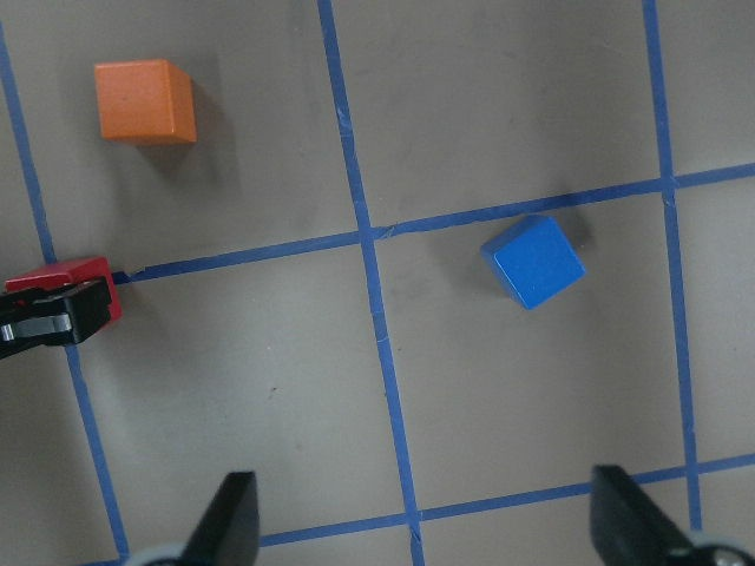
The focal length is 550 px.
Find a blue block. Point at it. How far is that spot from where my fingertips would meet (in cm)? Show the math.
Where the fingertips would meet: at (420, 480), depth ≈ 16.0 cm
Blue block: at (533, 260), depth ≈ 38.0 cm
Forward = object depth - fingertip depth = 38.0 - 16.0 = 22.0 cm
Right of the fingertips ≈ 9.5 cm
Down from the fingertips ≈ -7.4 cm
Distance = √(forward² + right² + down²) = √(22.0² + 9.5² + (-7.4)²) = 25.1 cm
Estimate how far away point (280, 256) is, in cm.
42.8
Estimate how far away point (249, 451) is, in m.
0.450
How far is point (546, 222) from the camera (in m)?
0.378
